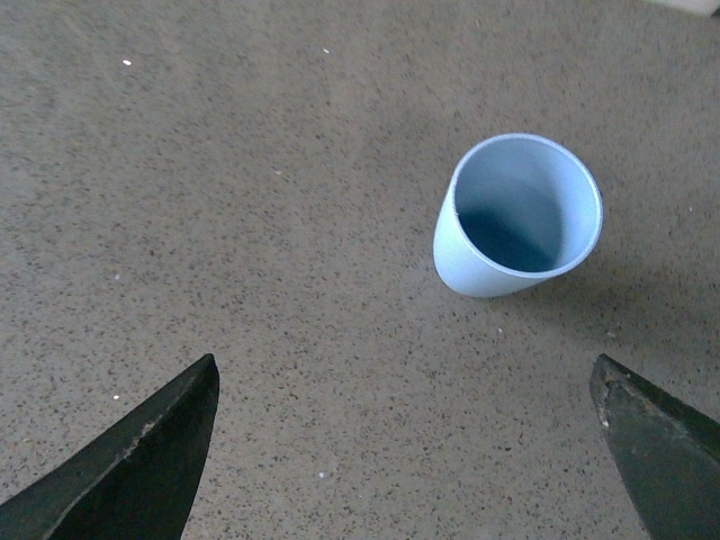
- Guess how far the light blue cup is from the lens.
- 28.9 centimetres
